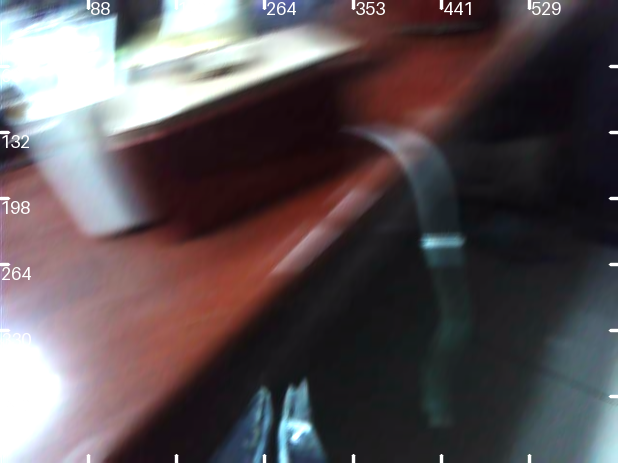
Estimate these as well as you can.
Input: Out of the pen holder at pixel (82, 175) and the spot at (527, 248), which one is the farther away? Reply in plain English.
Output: The spot at (527, 248) is further away.
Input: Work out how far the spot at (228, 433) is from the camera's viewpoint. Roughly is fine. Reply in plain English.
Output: That's 256 millimetres.
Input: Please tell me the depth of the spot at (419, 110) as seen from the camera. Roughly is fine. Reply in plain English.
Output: About 403 millimetres.
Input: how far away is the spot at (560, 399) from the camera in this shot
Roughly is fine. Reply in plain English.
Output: Roughly 902 millimetres.
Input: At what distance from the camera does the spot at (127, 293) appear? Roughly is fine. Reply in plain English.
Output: Around 287 millimetres.
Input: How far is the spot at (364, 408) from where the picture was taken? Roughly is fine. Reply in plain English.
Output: Roughly 959 millimetres from the viewpoint.
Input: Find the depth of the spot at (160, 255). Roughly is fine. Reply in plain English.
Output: It's roughly 311 millimetres from the lens.
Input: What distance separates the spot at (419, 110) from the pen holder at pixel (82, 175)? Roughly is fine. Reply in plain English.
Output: Roughly 283 millimetres.
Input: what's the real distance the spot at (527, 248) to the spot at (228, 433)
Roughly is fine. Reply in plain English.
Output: Somewhere around 1172 millimetres.
